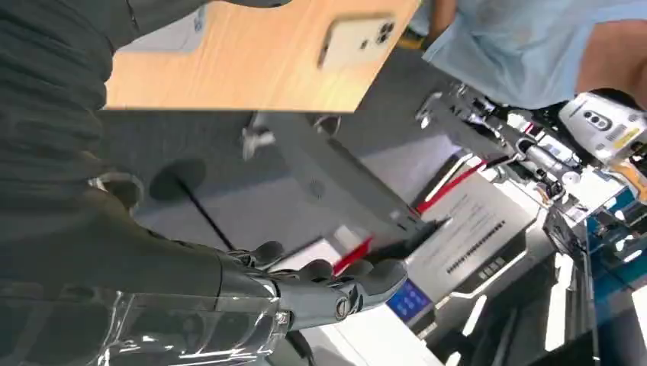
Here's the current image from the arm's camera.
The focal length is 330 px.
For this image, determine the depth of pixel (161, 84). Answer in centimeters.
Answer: Estimated at 34.7 centimeters.
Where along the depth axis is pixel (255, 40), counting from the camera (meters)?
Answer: The depth is 0.394 meters.
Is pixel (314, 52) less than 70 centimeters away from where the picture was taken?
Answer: Yes
